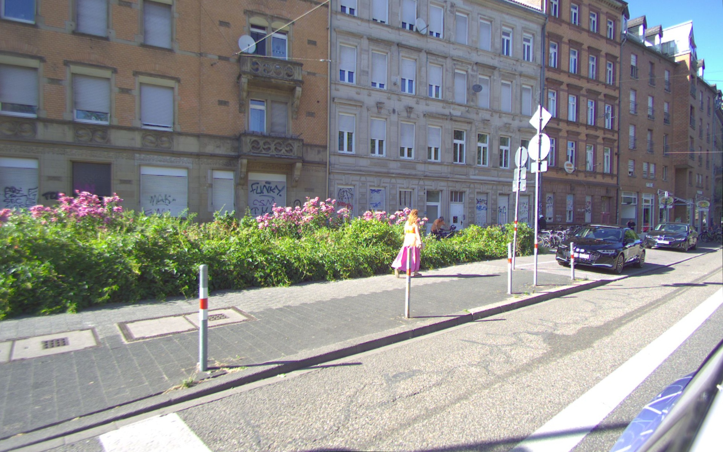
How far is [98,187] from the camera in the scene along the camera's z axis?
49.7 ft

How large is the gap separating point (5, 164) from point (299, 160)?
36.1ft

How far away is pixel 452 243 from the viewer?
14348mm

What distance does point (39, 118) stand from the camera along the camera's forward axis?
46.5ft

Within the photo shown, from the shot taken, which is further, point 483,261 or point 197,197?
point 197,197

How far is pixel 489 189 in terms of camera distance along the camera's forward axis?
23.3 meters

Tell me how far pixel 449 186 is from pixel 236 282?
16.9 meters

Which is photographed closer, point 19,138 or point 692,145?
point 19,138

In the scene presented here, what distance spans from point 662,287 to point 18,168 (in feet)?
69.3

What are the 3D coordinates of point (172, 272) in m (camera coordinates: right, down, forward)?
(-3.31, 0.87, 6.72)

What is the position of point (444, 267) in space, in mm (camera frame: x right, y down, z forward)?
(2586, 1288, 10970)

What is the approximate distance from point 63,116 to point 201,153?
5.07 m

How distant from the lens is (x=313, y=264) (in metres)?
8.50

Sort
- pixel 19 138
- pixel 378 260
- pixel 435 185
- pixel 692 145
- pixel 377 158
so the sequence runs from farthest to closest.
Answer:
pixel 692 145 > pixel 435 185 > pixel 377 158 > pixel 19 138 > pixel 378 260

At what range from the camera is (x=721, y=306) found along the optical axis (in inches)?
271

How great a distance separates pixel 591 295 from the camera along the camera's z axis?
799 centimetres

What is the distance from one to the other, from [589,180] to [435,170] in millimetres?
13600

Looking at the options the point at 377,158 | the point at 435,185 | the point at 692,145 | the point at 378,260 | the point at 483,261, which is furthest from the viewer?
the point at 692,145

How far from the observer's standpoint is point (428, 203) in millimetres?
21794

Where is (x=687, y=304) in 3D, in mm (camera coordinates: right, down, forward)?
(6201, 1499, 7012)

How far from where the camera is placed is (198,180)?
16.5 metres

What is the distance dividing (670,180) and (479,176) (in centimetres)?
2258

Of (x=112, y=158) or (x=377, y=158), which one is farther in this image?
(x=377, y=158)
